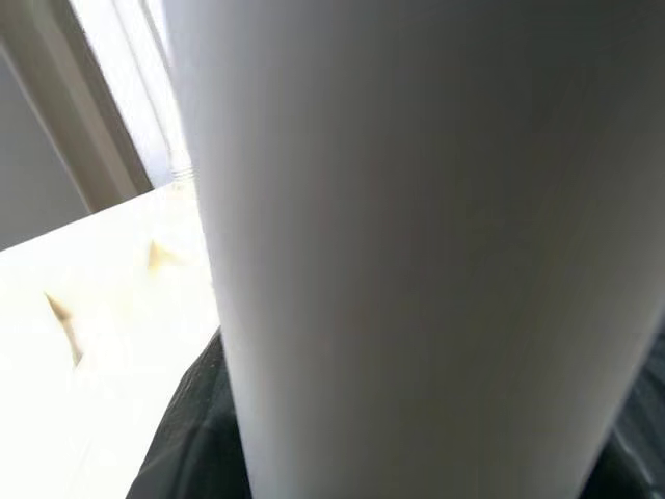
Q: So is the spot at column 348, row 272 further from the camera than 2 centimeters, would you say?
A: Yep.
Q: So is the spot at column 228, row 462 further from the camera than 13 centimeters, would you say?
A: Nope.
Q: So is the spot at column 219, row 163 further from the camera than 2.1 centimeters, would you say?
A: Yep.
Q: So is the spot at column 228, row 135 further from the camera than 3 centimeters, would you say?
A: Yep.
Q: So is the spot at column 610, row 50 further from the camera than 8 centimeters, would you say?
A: Nope.
